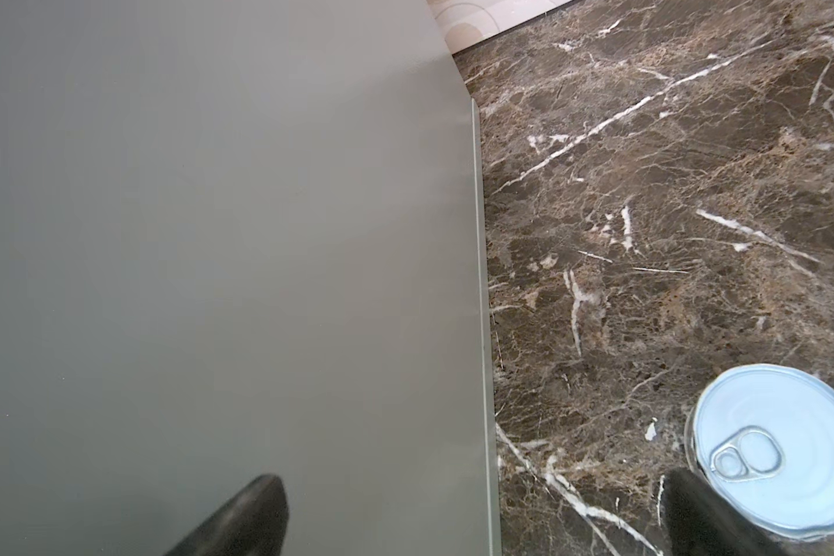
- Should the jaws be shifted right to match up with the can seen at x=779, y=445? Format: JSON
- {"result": true}
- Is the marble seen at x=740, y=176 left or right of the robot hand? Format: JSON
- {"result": "right"}
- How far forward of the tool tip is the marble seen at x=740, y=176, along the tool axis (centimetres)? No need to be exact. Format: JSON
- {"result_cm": 25}
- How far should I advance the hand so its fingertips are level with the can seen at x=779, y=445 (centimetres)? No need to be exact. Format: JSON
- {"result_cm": 7}
